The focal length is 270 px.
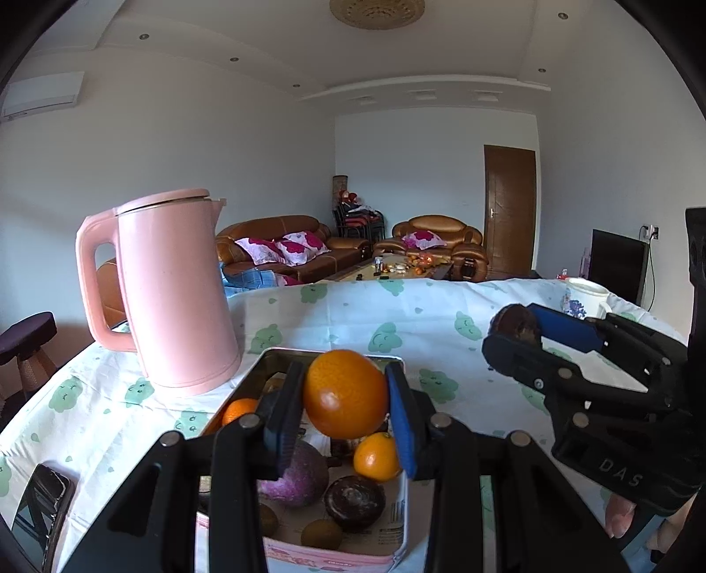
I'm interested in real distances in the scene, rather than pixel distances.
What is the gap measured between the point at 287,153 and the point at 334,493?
3969mm

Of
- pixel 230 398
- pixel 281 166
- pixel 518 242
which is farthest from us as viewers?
pixel 518 242

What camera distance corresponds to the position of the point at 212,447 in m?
0.068

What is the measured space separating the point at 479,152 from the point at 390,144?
150.0 centimetres

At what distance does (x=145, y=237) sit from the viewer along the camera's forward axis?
21.1 centimetres

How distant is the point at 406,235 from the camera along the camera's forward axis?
3.704 meters

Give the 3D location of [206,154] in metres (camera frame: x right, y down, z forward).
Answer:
(-1.457, -1.541, 2.255)

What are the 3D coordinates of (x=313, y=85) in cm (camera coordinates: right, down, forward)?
(-46.8, -313.0, 295.4)

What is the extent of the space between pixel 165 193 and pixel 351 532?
12.95 inches

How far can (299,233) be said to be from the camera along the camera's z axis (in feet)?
10.273

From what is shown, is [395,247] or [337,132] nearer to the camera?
[395,247]

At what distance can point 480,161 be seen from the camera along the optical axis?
3447mm

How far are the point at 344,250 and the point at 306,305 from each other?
3098mm

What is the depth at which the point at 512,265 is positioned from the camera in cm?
372.9

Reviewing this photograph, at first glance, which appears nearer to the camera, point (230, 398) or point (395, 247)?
point (230, 398)

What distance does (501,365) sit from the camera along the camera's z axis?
0.377ft

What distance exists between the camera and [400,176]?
404.2 cm
